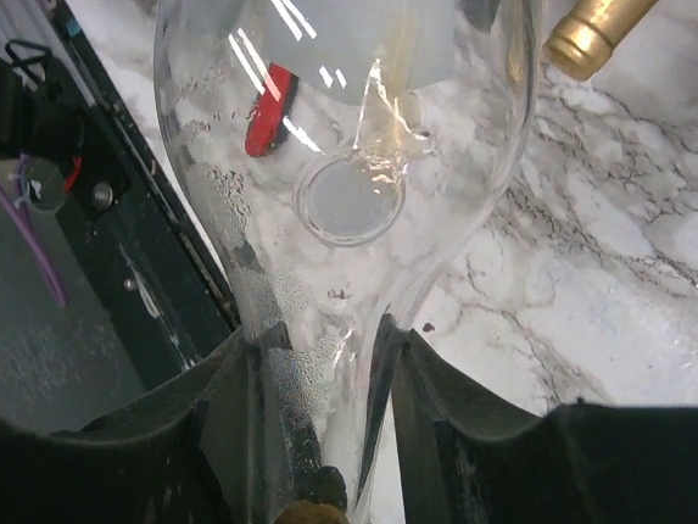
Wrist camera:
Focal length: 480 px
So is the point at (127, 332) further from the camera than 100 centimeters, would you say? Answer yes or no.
No.

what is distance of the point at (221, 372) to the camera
Approximately 9.8 centimeters.

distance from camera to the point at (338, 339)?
Approximately 10.5 centimeters.

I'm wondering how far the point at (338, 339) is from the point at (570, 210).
Approximately 29.2 centimeters.

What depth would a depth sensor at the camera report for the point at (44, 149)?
Approximately 49.2 centimeters.

